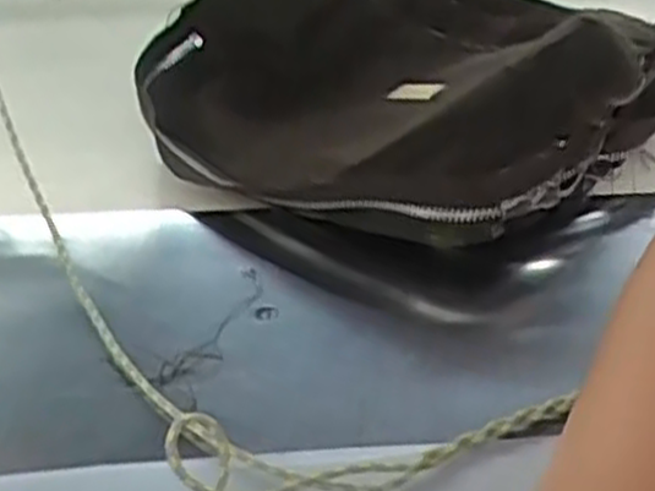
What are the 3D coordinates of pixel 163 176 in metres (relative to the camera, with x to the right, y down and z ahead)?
(-0.077, -0.033, 0.466)

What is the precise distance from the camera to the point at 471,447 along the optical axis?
323mm

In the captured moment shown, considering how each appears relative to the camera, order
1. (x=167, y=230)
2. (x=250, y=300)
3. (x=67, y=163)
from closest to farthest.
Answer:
(x=250, y=300)
(x=167, y=230)
(x=67, y=163)

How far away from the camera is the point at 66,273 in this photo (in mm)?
412

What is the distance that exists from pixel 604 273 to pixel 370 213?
0.355ft

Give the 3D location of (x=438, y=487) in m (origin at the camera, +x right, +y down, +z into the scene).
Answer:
(0.036, 0.079, 0.312)

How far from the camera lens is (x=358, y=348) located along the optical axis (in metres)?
0.38

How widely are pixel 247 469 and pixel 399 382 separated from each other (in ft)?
0.23

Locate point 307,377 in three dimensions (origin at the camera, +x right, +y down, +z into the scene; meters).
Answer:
(-0.007, 0.050, 0.368)

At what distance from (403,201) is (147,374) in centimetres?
12.2

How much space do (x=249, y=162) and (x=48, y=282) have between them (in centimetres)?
11.7

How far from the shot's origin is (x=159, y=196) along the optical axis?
0.47m

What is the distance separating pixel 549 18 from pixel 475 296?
0.611 feet

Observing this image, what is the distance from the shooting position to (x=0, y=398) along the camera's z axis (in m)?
0.38

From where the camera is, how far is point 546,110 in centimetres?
38.9

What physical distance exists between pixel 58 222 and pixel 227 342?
0.381ft

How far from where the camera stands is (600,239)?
0.43 m

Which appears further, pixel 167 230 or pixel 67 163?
pixel 67 163

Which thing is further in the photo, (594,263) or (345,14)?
(345,14)

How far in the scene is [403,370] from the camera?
0.37 m

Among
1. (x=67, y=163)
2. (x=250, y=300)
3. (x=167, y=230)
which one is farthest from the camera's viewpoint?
(x=67, y=163)

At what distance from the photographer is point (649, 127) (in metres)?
0.43

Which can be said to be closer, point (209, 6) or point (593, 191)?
point (593, 191)
